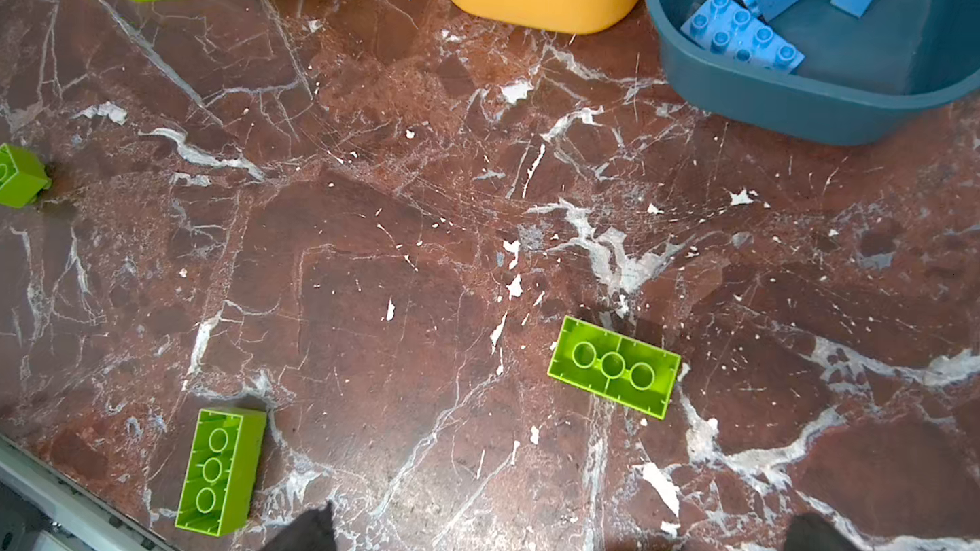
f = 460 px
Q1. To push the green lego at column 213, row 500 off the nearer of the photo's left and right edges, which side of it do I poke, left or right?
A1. Right

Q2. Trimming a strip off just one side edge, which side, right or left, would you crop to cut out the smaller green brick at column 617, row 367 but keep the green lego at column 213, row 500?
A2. Right

